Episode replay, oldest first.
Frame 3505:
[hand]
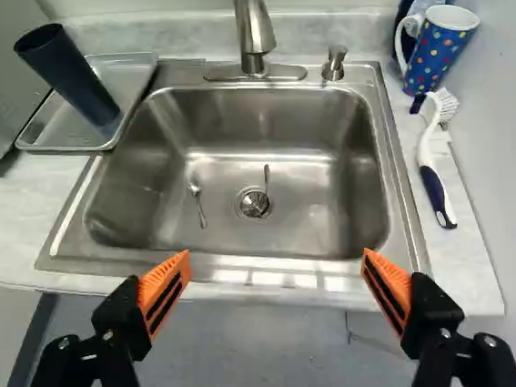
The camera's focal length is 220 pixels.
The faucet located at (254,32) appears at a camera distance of eleven inches.
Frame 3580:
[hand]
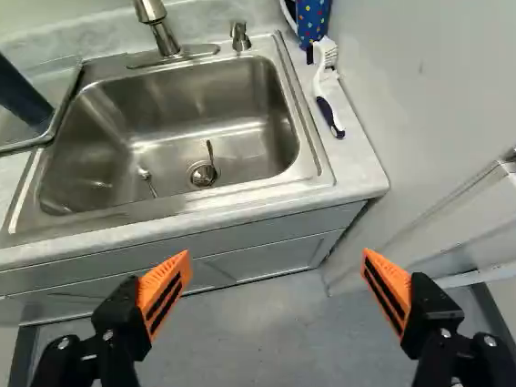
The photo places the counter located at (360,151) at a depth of sixteen inches.
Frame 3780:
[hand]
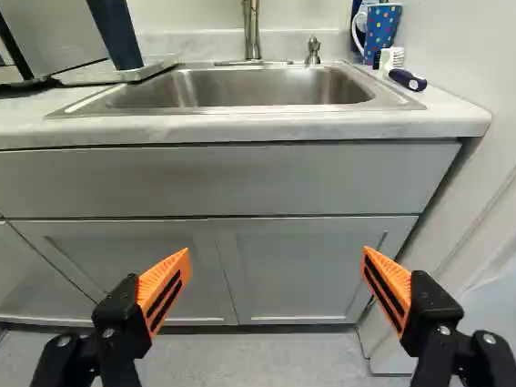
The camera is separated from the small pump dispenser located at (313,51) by twenty-seven inches.
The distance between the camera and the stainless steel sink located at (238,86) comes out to twenty-eight inches.
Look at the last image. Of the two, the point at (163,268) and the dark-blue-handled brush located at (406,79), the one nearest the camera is the point at (163,268).
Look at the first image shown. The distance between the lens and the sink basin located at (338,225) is twenty-one inches.
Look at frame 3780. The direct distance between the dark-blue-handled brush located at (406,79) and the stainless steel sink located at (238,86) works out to nineteen inches.
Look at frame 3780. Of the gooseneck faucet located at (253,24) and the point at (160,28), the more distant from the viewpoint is the point at (160,28).
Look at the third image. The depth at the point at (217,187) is seventeen inches.
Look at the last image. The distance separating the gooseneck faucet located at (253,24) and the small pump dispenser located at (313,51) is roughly eight inches.
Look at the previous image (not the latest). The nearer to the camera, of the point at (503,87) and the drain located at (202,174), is the point at (503,87).
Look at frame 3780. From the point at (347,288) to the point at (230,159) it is twenty-one inches.
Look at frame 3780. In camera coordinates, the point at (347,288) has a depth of twenty-four inches.
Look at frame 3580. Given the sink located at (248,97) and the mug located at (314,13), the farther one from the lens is the sink.
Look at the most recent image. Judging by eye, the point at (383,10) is twenty-two inches from the camera.
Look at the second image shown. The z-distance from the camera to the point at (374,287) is six inches.
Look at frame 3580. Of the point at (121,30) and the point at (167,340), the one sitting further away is the point at (167,340).
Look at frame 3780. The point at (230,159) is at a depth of fifteen inches.
